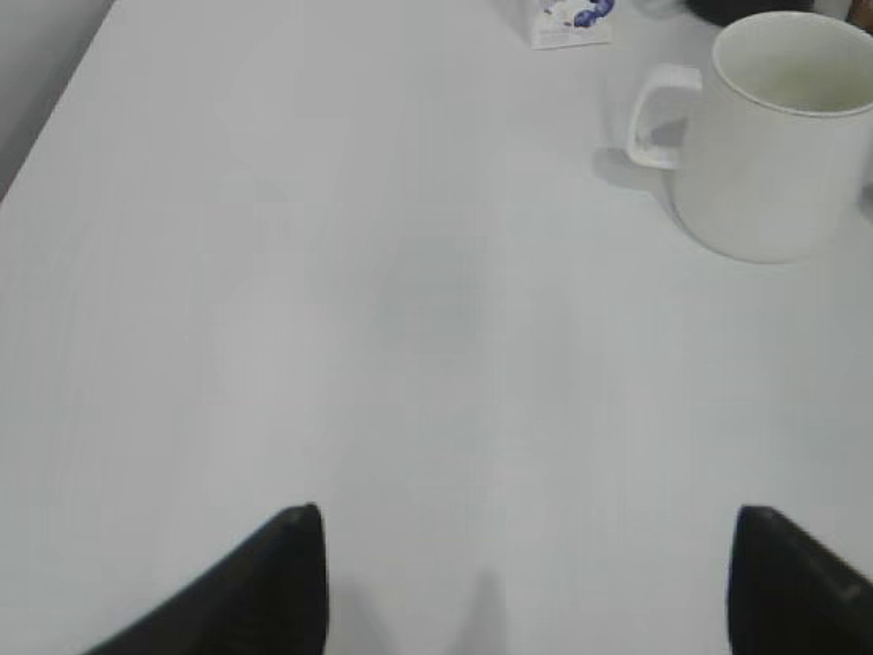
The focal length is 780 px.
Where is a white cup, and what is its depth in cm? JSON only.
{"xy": [799, 86], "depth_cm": 39.2}
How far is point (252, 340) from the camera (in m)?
0.364
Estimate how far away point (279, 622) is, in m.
0.099
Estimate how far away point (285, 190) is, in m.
0.427
